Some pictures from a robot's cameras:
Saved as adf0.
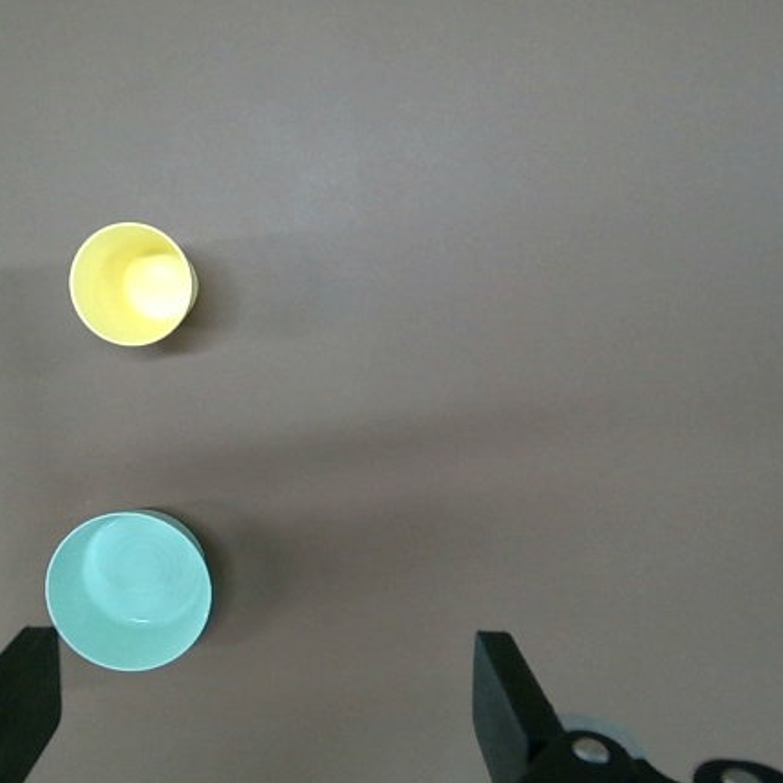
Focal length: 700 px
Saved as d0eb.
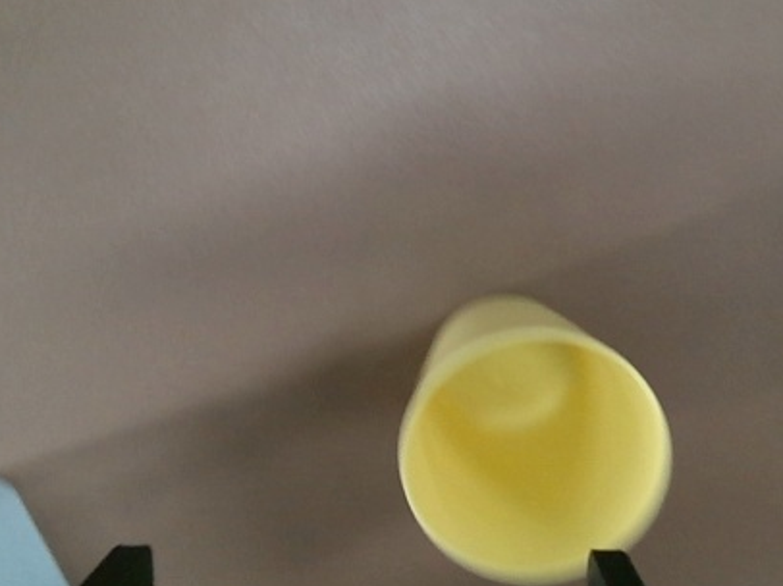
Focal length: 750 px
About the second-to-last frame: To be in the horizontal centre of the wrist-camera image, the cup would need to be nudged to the right.
